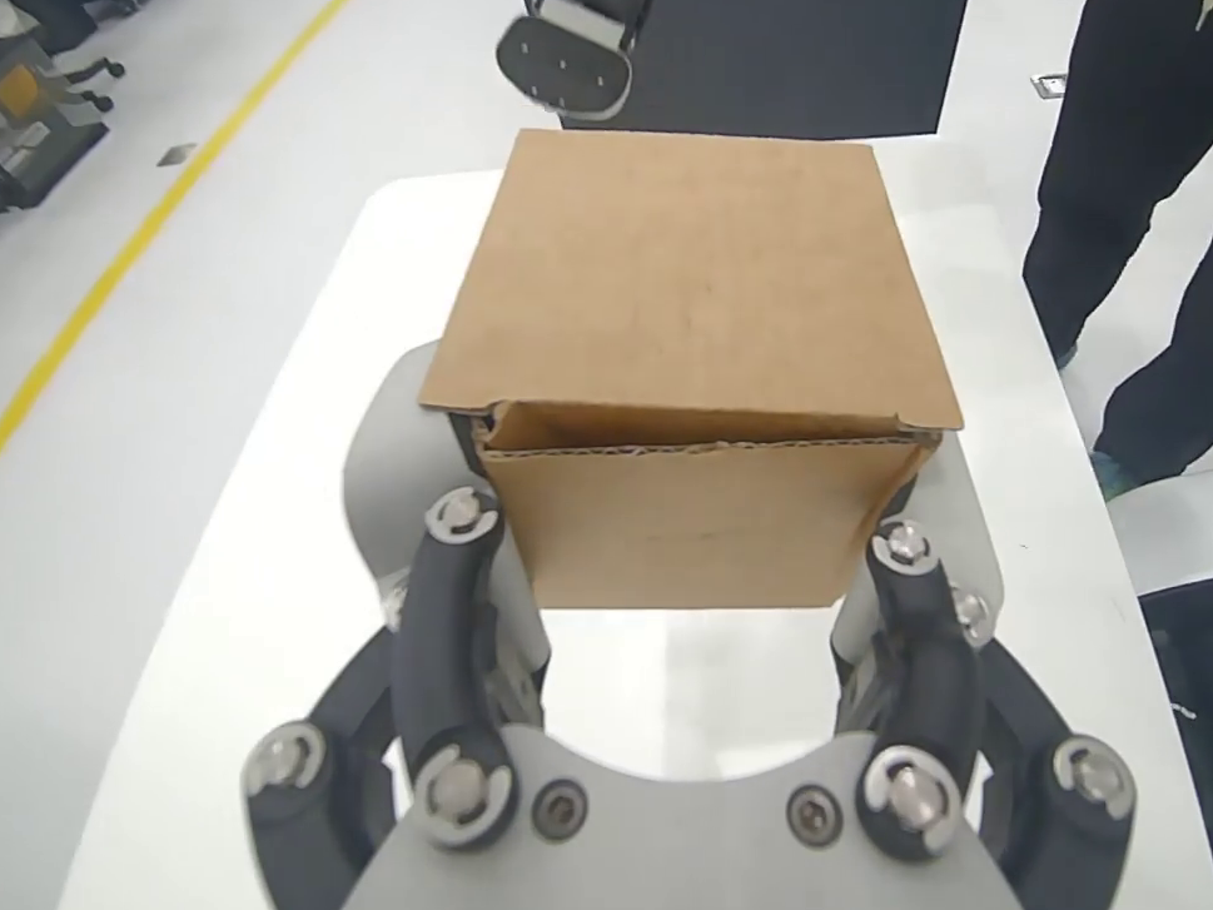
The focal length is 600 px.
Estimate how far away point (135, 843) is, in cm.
30.7
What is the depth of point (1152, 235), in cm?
133.6
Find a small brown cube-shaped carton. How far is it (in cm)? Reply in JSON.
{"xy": [690, 357], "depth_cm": 9.3}
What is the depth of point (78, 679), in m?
0.994
